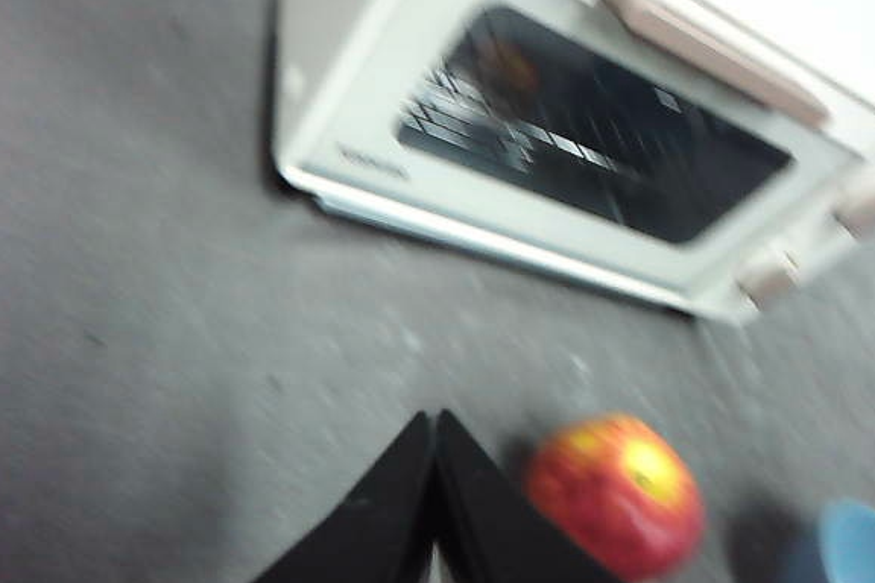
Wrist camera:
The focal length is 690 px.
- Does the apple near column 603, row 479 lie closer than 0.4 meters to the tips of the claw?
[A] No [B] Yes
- B
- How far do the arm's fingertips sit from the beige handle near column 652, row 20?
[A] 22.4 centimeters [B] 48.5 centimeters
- A
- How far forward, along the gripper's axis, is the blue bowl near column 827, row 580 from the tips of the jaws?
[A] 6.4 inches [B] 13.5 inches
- A
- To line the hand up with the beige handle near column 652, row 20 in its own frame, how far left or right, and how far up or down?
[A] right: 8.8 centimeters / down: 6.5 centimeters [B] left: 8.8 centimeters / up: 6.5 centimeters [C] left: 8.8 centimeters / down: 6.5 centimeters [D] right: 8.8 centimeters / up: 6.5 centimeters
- D
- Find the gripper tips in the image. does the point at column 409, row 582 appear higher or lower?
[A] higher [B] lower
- B
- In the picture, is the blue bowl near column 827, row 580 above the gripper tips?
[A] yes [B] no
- B
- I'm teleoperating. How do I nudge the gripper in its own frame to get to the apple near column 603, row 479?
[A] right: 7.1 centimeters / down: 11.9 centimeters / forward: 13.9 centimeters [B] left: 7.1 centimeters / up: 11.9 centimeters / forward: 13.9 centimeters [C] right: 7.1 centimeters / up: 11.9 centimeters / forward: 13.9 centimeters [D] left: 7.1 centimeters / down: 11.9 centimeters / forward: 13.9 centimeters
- A
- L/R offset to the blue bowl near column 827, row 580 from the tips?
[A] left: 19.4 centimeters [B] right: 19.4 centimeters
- B
